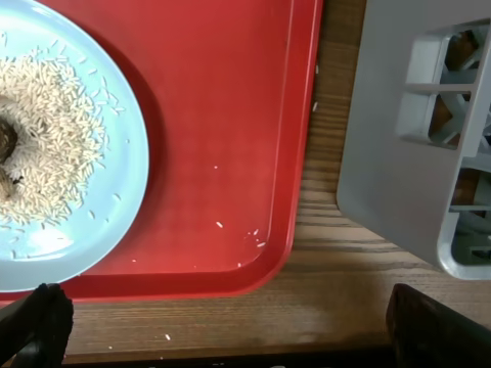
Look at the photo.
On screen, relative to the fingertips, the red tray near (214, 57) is higher.
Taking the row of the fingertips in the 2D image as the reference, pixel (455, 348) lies below it.
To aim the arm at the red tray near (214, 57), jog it 1.0 cm left and 5.1 cm up.
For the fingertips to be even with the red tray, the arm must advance 16.8 cm.
